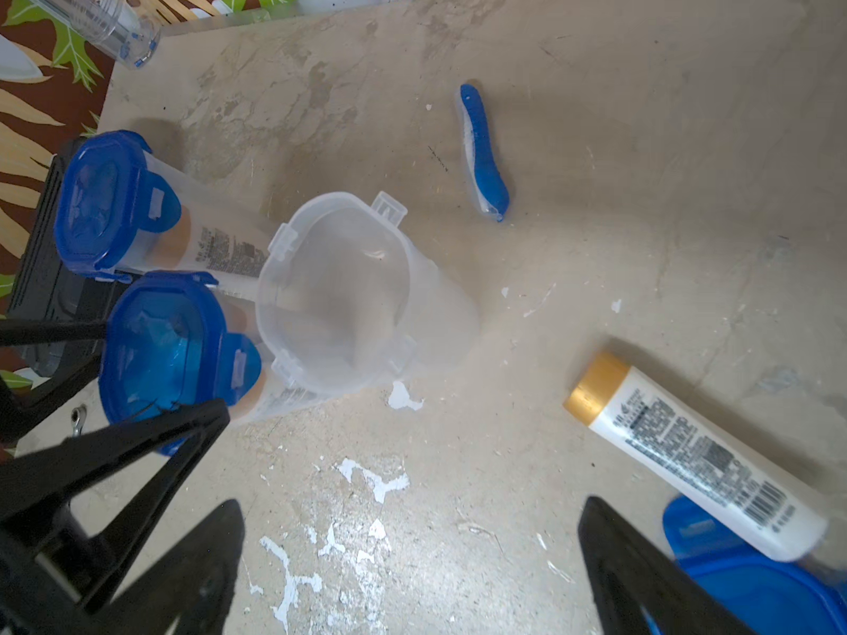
How far in the gripper's pointing direction does the toothbrush lie beyond the fingertips? Report lengths in millimeters. Just the number.
230
Quick sanity check: is the loose lid closer than 100 millimetres to the end effector tips?
no
what correction lines the end effector up with the toothbrush? horizontal and vertical
Report lengths in millimeters. Just the number. Positive means right and down.
[+53, -74]
teleop check: sideways distance from claw to the gold-capped bottle? Report lengths in millimeters. Just the number. Positive means right.
+151
how far till the fingertips are even with the gold-capped bottle
Report lengths in millimeters. Just the number.
78
